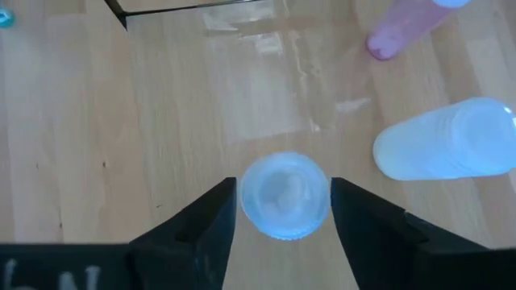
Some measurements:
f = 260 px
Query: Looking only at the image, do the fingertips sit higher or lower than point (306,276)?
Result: Higher
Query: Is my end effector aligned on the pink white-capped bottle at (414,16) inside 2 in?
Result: No
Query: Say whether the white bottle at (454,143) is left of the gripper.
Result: No
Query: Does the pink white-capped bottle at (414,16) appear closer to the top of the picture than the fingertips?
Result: Yes
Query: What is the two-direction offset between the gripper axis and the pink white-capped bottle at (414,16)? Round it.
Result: 7 cm right; 7 cm up
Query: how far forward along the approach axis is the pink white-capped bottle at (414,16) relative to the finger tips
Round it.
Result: 5 cm
